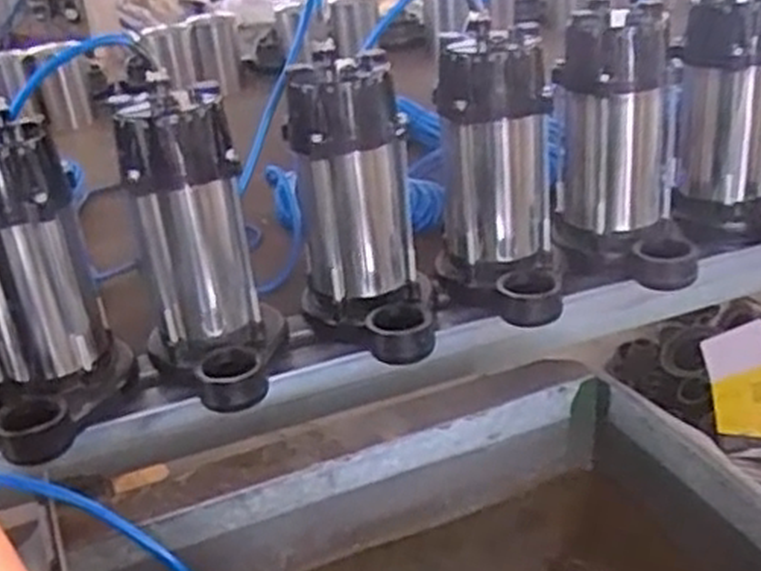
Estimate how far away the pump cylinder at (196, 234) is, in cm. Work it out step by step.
Edges: (150, 64), (209, 409)
Actual size ≈ 28.3 cm
Size in the image = √((209 − 150)² + (409 − 64)²) = 350 px
Focal length ≈ 880 px
Distance from the camera = focal length × actual size / size in the image = 880 × 28.3 / 350 = 71.2 cm
